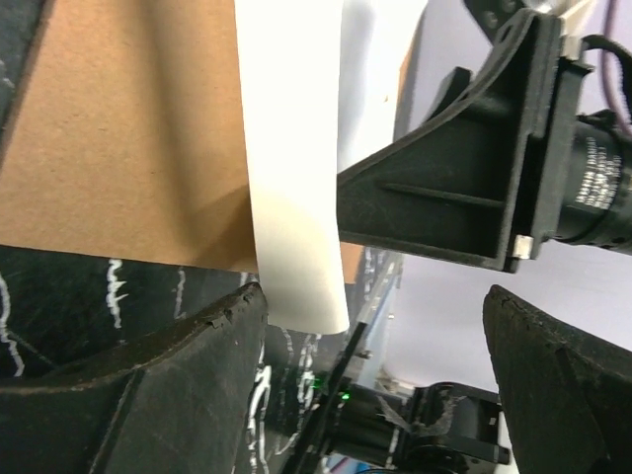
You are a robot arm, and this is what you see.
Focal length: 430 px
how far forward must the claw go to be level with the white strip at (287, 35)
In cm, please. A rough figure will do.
2 centimetres.
